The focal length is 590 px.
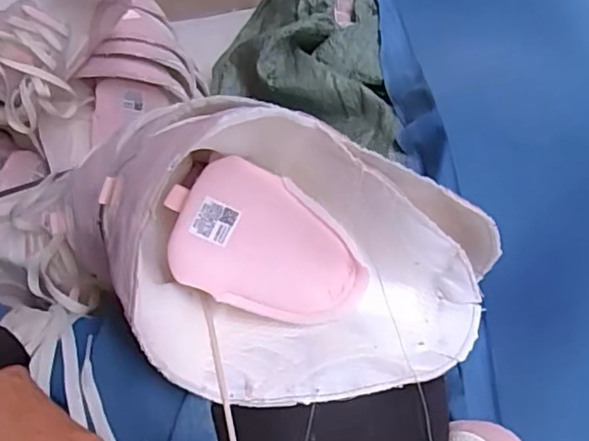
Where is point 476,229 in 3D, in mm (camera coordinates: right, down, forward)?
(110, 5, 359)

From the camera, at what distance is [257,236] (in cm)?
37.6

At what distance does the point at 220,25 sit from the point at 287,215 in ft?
2.543

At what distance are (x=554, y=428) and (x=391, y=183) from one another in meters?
0.406

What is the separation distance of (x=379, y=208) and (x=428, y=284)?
0.221 ft

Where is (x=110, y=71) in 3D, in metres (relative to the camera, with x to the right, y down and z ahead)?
(-0.210, -0.171, 0.679)

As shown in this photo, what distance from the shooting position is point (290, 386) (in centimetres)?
34.7

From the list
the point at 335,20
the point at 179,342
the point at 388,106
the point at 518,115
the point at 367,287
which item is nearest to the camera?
the point at 179,342

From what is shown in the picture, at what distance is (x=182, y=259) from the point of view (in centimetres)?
37.3

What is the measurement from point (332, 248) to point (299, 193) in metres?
0.042

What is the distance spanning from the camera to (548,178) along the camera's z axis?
63.9 centimetres

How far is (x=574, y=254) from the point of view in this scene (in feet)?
2.028

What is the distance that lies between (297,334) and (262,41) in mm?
541

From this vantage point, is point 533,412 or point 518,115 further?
point 518,115

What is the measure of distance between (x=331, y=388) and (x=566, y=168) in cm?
42.1

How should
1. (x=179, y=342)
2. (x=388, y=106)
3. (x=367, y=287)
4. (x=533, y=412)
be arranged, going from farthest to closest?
1. (x=388, y=106)
2. (x=533, y=412)
3. (x=367, y=287)
4. (x=179, y=342)

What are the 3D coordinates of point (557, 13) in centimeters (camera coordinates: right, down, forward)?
(31.4, -24.7, 70.8)

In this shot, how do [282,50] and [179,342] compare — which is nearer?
[179,342]

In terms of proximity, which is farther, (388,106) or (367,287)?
(388,106)

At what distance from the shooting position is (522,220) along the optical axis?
25.19 inches

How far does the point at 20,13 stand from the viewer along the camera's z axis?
560mm

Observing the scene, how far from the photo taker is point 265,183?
0.367 m

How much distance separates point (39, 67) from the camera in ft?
1.916
